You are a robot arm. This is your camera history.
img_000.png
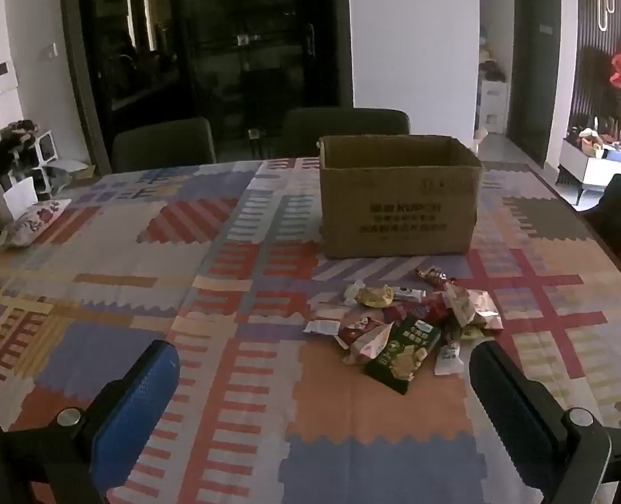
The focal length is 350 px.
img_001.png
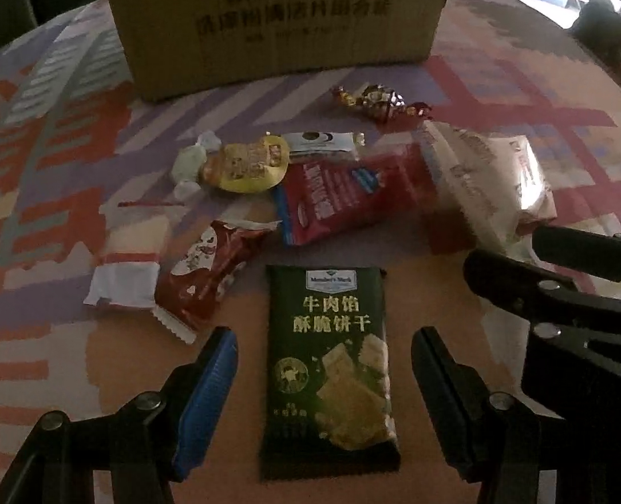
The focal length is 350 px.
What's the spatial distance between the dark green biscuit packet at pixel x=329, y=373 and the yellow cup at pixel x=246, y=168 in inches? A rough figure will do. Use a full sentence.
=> The 3D distance between the dark green biscuit packet at pixel x=329, y=373 and the yellow cup at pixel x=246, y=168 comes to 4 in.
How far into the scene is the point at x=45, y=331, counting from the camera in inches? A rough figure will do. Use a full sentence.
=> The point at x=45, y=331 is at a depth of 6 in.
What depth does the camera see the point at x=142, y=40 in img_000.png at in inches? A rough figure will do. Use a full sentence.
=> Measured from the camera, the point at x=142, y=40 in img_000.png is 63 in away.
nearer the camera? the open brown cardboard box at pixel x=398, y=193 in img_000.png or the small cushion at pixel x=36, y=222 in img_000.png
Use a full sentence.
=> Of the open brown cardboard box at pixel x=398, y=193 in img_000.png and the small cushion at pixel x=36, y=222 in img_000.png, the shallower in depth is the open brown cardboard box.
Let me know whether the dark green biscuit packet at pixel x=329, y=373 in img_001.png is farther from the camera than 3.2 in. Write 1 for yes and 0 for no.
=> 1
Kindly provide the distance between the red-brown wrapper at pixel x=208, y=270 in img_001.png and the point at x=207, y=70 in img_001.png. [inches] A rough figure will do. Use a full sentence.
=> The real-world distance between the red-brown wrapper at pixel x=208, y=270 in img_001.png and the point at x=207, y=70 in img_001.png is approximately 6 in.
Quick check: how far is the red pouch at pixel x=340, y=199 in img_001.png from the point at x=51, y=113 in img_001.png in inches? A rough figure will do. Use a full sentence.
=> Measured in 3D, the distance from the red pouch at pixel x=340, y=199 in img_001.png to the point at x=51, y=113 in img_001.png is 11 in.
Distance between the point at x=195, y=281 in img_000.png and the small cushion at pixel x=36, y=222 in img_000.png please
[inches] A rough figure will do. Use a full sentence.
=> The actual distance between the point at x=195, y=281 in img_000.png and the small cushion at pixel x=36, y=222 in img_000.png is close to 22 in.
